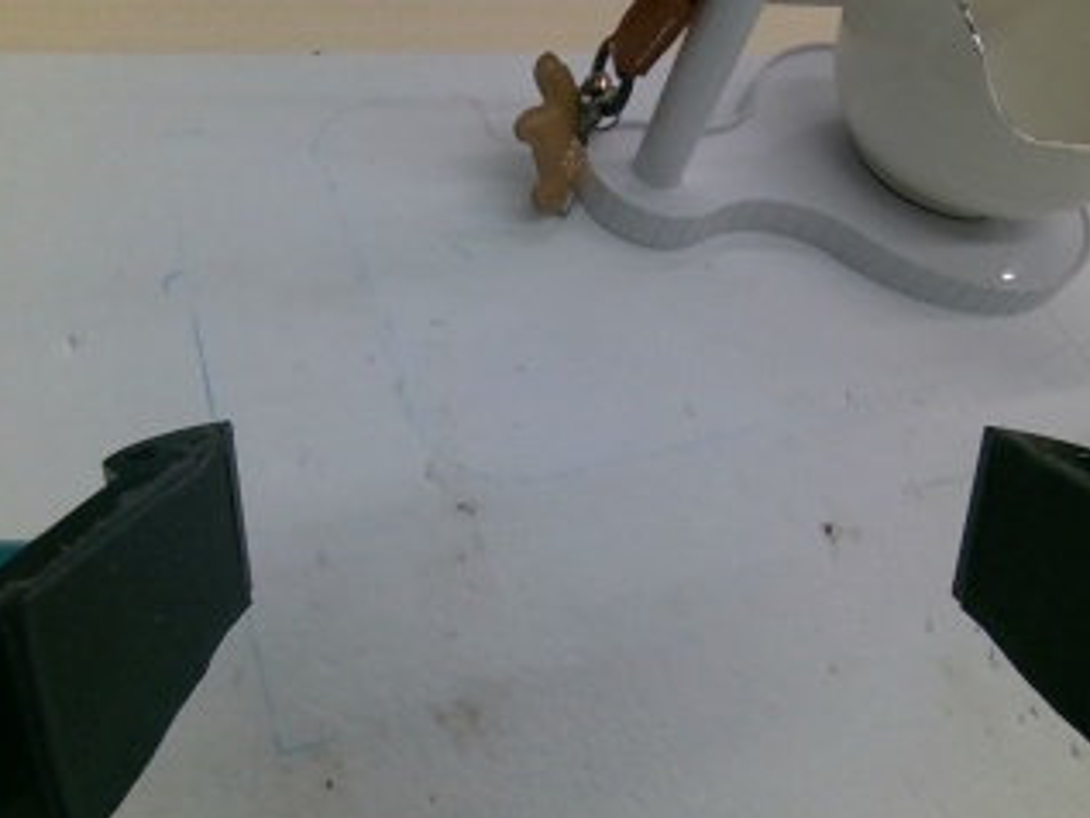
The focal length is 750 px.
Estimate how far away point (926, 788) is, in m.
0.20
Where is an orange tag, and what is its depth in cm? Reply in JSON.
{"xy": [641, 56], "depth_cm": 24.9}
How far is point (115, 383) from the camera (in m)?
0.21
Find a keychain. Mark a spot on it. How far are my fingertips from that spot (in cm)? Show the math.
Where the fingertips would meet: at (590, 461), depth ≈ 11.4 cm
Keychain: at (579, 111), depth ≈ 28.1 cm
Ahead = object depth - fingertip depth = 28.1 - 11.4 = 16.7 cm
Right of the fingertips ≈ 1.0 cm
Down from the fingertips ≈ -12.1 cm
Total distance = √(ahead² + right² + down²) = √(16.7² + 1.0² + (-12.1)²) = 20.6 cm
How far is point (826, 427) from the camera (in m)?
0.26
